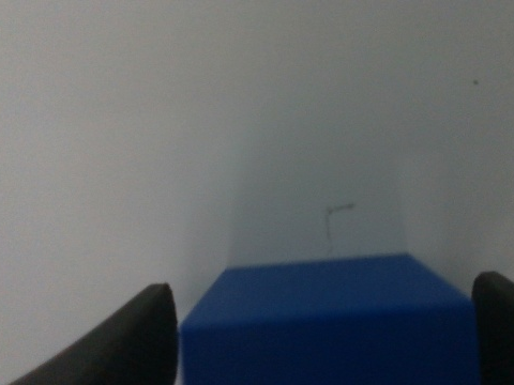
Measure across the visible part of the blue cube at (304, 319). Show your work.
Actual span: about 6.3 cm
Endpoints: (186, 319), (474, 319)
Apparent span = 474 - 186 = 288 px
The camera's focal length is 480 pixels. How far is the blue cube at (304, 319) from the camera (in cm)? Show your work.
Depth = focal length * actual span / apparent span = 480 * 6.3 / 288 = 10.5 cm
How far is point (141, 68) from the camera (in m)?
0.145
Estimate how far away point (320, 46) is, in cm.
14.6
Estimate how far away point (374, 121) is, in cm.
14.6
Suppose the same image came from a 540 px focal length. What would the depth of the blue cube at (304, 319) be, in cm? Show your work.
Depth = focal length * actual span / apparent span = 540 * 6.3 / 288 = 11.8 cm
